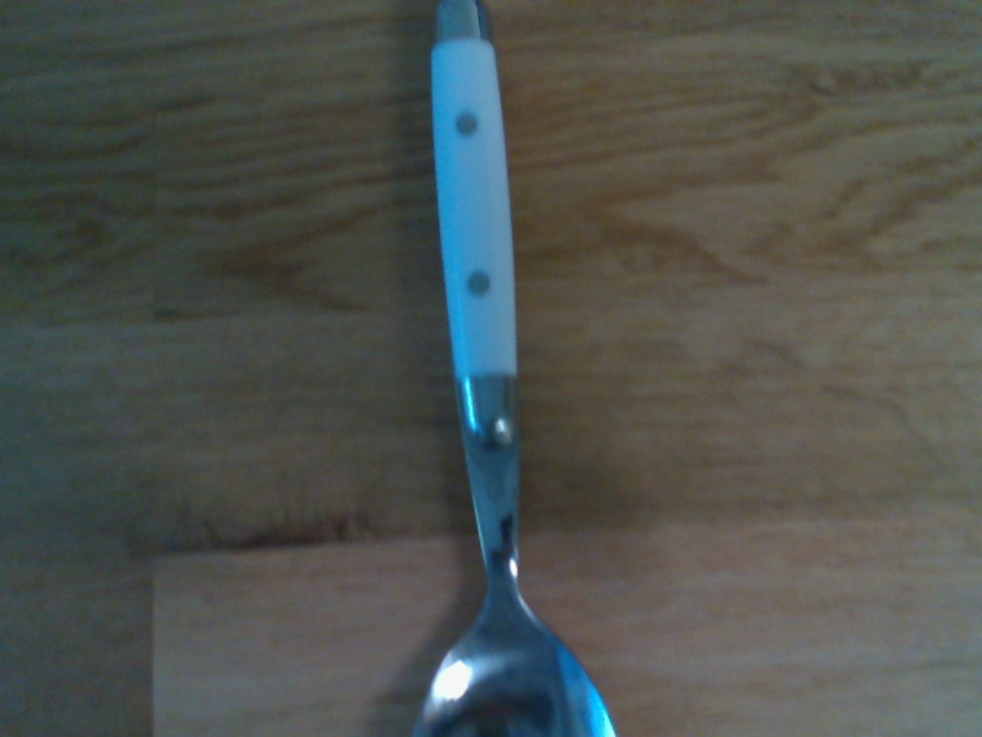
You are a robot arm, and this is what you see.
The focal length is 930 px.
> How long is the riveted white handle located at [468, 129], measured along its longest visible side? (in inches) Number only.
2.9
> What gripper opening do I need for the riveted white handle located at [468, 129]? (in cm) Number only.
1.5
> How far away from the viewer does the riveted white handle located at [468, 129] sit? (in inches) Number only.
8.0
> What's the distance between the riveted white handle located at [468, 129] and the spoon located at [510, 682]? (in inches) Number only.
4.6
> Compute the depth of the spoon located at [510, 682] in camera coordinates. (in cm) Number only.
18.7
